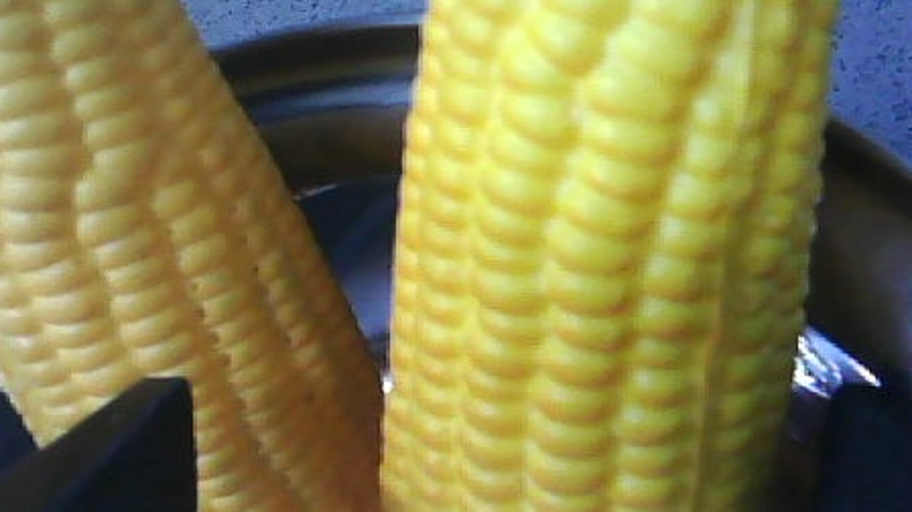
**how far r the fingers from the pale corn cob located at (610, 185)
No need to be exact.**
0.04 metres

